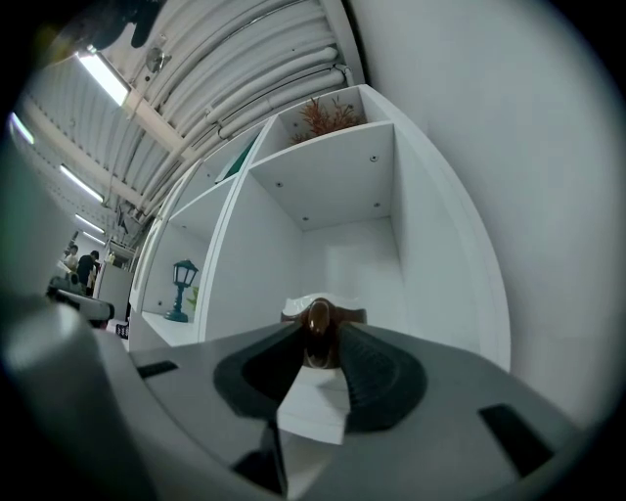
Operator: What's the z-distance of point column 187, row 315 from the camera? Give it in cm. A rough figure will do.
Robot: Close to 34 cm.
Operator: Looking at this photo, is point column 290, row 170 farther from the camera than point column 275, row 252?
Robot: no
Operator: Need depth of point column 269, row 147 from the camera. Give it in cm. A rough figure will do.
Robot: 31 cm.
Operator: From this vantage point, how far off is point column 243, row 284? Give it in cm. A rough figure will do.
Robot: I'd say 21 cm.
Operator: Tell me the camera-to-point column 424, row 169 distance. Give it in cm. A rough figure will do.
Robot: Somewhere near 13 cm.
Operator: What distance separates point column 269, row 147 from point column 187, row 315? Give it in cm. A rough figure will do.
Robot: It's about 53 cm.
